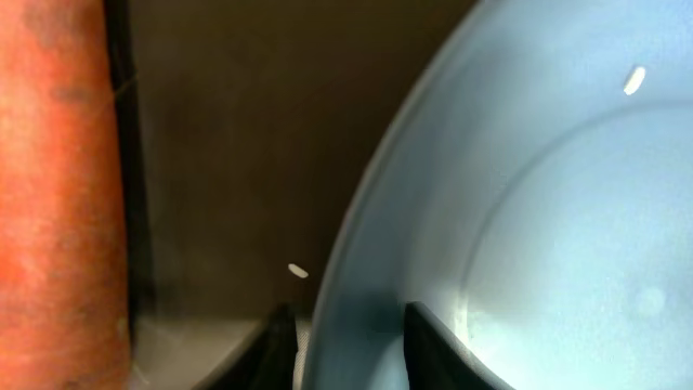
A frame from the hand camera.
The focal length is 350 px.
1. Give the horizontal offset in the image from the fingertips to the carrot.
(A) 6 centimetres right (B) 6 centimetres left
B
